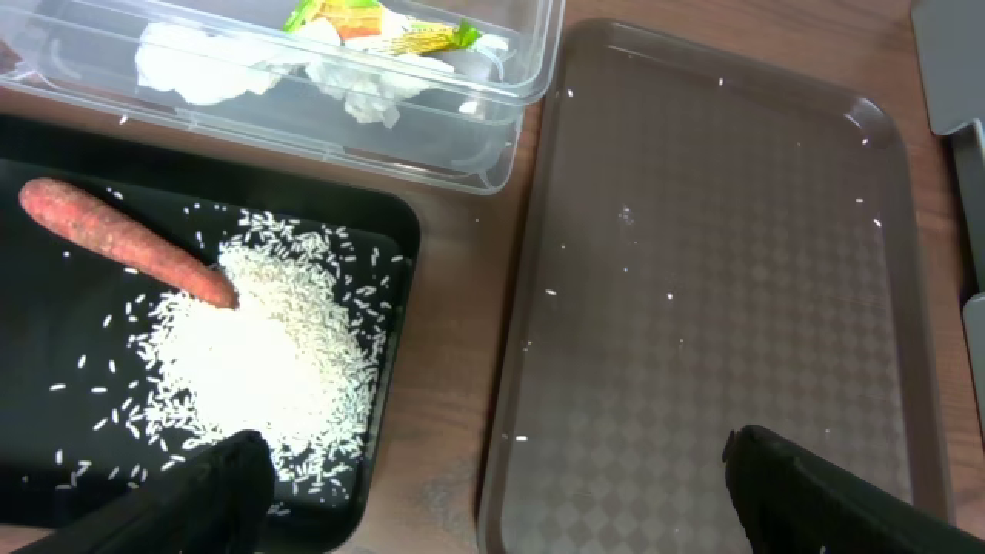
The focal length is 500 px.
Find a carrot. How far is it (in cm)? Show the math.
Pixel: (131, 256)
Edges: (22, 188), (236, 296)
Size in the image = √((236 - 22)² + (296 - 188)²) = 240 px
Physical size ≈ 12.4 cm
Depth = focal length · physical size / size in the image = 500 · 12.4 / 240 = 25.8 cm
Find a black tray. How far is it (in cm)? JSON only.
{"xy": [404, 293], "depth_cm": 30.7}
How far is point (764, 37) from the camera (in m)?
0.437
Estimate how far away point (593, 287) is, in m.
0.332
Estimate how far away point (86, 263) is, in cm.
28.0
